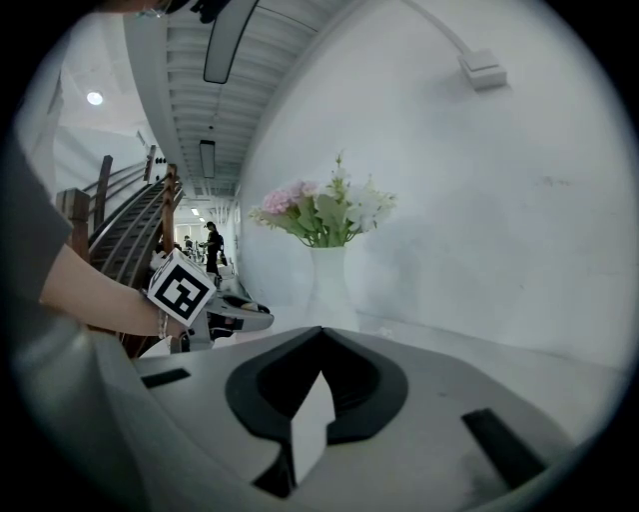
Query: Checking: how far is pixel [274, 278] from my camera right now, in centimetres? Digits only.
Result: 120.7
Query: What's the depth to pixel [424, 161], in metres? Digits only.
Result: 0.278
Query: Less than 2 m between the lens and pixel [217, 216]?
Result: no
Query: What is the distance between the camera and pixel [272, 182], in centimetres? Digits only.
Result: 110.0
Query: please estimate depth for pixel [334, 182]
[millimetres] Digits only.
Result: 164
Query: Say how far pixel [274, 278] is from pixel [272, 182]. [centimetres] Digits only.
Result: 77.7
